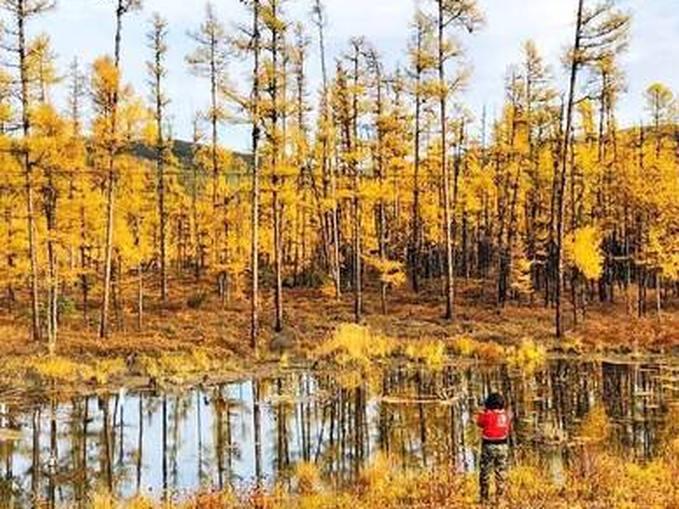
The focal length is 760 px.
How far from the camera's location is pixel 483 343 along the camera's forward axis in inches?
1162

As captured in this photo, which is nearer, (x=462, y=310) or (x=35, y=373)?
(x=35, y=373)

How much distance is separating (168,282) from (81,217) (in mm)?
15392

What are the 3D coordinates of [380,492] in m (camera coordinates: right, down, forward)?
(0.58, 3.37, 10.90)

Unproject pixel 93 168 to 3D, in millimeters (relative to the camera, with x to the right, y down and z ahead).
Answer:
(-11271, -3943, 34417)

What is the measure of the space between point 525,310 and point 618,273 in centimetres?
2402

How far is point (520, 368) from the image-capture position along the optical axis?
25280 millimetres

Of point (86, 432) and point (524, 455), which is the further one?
point (86, 432)

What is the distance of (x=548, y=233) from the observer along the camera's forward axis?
46835mm

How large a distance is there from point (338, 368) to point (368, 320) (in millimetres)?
9949

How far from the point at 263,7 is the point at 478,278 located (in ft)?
108

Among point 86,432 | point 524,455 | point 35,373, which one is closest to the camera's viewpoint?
point 524,455

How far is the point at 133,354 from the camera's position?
26.5 meters

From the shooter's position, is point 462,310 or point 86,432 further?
point 462,310

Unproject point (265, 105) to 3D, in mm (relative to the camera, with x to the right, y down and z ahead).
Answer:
(-2789, -5583, 28054)

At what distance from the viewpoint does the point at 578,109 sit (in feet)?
150

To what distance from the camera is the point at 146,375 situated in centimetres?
2386

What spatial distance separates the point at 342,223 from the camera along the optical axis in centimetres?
5908

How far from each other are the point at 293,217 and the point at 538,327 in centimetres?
2970

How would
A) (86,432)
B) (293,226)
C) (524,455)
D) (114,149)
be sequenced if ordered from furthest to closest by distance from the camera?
(293,226)
(114,149)
(86,432)
(524,455)

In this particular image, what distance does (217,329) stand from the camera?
3246 cm

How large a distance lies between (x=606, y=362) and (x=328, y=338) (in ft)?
33.0

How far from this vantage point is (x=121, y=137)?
94.2 feet
